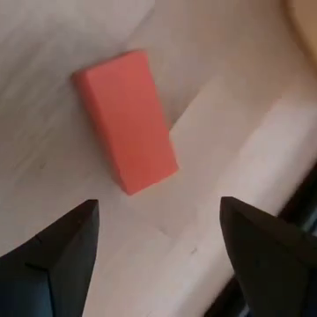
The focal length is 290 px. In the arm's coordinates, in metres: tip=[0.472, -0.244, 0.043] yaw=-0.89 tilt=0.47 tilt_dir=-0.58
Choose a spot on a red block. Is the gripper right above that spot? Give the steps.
Red block: pixel (127, 119)
Where the gripper would land: (128, 190)
Gap right in the picture: about -0.001 m
Gap up in the picture: about 0.032 m
Picture right, in the arm's axes = (cos(yaw), sin(yaw)) = (cos(-0.89), sin(-0.89)) = (0.629, -0.777)
Picture up, in the arm's axes = (-sin(yaw), cos(yaw)) = (0.777, 0.629)
Move = gap right * picture right + gap up * picture up = -0.001 * (0.629, -0.777) + 0.032 * (0.777, 0.629) = (0.024, 0.021) m
Goal = tip + move = (0.472, -0.244) + (0.024, 0.021) = (0.496, -0.223) m
Distance to move = sqrt(0.024^2 + 0.021^2) = 0.032 m
Lined up (within 0.02 m)? 0.032 >= 0.02, so no
